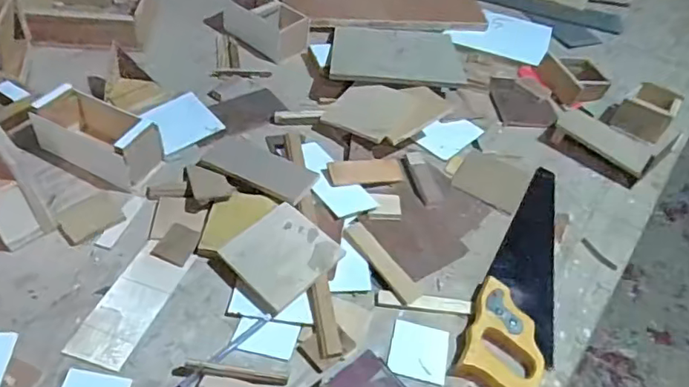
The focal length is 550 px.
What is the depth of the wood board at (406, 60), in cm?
98.6
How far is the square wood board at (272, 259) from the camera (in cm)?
68.6
